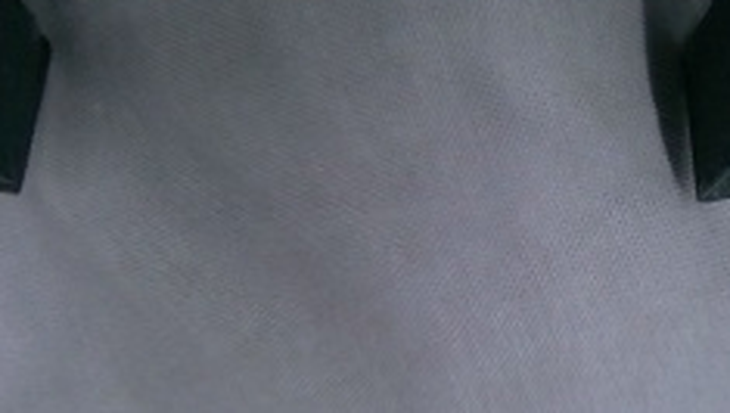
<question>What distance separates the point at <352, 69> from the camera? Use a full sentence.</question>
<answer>Seen from the camera, the point at <352, 69> lies at a depth of 99 millimeters.</answer>
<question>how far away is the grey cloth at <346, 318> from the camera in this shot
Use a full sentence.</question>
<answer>The estimated depth of the grey cloth at <346, 318> from the camera is 121 millimeters.</answer>
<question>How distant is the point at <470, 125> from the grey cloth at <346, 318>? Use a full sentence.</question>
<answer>Going straight from the grey cloth at <346, 318> to the point at <470, 125> covers 41 millimeters.</answer>
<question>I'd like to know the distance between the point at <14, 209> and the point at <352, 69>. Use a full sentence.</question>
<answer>The direct distance between the point at <14, 209> and the point at <352, 69> works out to 55 millimeters.</answer>
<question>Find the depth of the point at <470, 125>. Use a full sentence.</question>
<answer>From where the picture was taken, the point at <470, 125> is about 111 millimeters away.</answer>
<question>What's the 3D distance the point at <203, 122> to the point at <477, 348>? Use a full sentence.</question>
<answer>As the crow flies, the point at <203, 122> to the point at <477, 348> is 61 millimeters.</answer>
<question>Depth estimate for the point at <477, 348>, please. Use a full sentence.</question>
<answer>From where the picture was taken, the point at <477, 348> is about 118 millimeters away.</answer>
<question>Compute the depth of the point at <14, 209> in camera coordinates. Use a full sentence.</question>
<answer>The camera is separated from the point at <14, 209> by 106 millimeters.</answer>
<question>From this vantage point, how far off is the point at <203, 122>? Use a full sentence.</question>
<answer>In camera coordinates, the point at <203, 122> has a depth of 113 millimeters.</answer>
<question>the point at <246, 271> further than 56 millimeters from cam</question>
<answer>Yes</answer>
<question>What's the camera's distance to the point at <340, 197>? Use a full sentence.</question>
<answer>The camera sees the point at <340, 197> at a depth of 116 millimeters.</answer>
